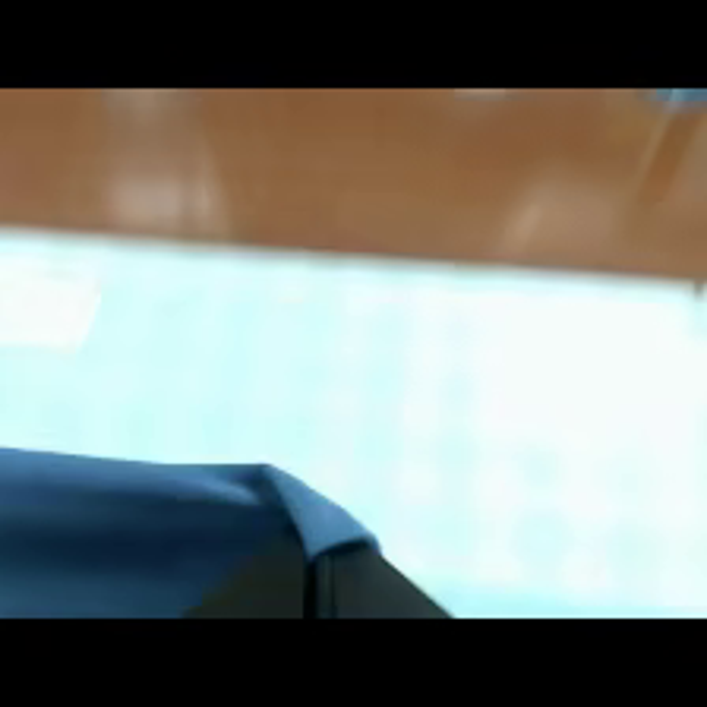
<question>Depth to the spot at pixel 288,569, please. Tell me briefly.</question>
<answer>That's 6.1 inches.</answer>
<question>Work out how far the spot at pixel 345,579 is from the camera's viewpoint. Tell me briefly.</question>
<answer>The depth is 5.9 inches.</answer>
<question>How far does the camera sit from the spot at pixel 389,576? Tell me briefly.</question>
<answer>5.9 inches.</answer>
<question>Give the 3D distance separating the spot at pixel 288,569 and the spot at pixel 389,576. Tell me briefly.</question>
<answer>Approximately 0.8 inches.</answer>
